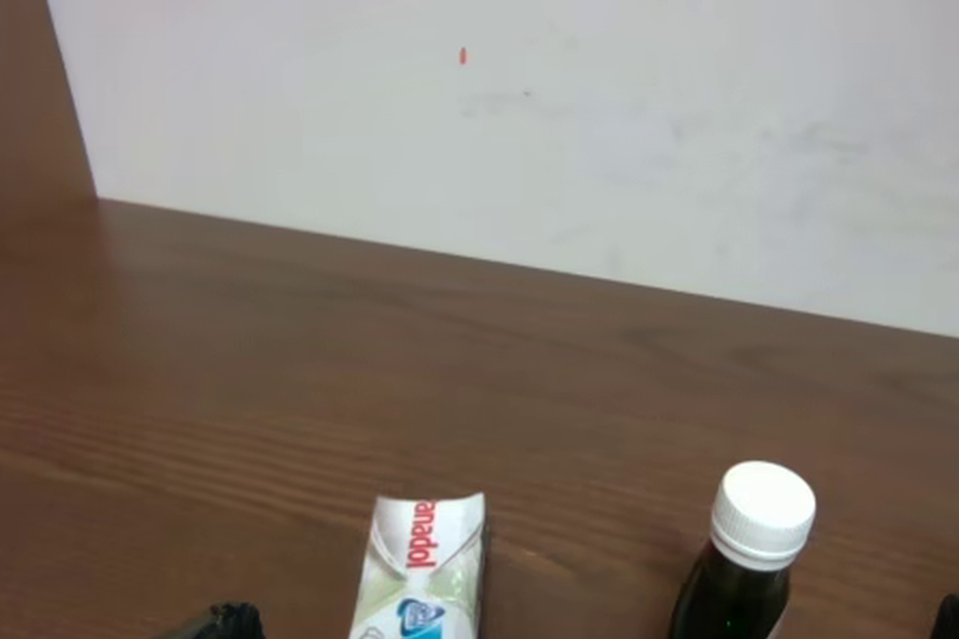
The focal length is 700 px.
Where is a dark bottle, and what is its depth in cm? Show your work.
Position in the image: (739, 622)
Edges: (681, 591), (780, 628)
Span in the image = √((780 - 681)² + (628 - 591)²) = 106 px
Real span ≈ 3.4 cm
Distance = focal length · real span / span in the image = 700 · 3.4 / 106 = 22.5 cm
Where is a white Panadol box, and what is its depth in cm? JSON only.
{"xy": [406, 633], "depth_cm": 25.2}
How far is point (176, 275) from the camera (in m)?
0.56
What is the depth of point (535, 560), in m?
0.34
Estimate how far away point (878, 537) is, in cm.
37.6
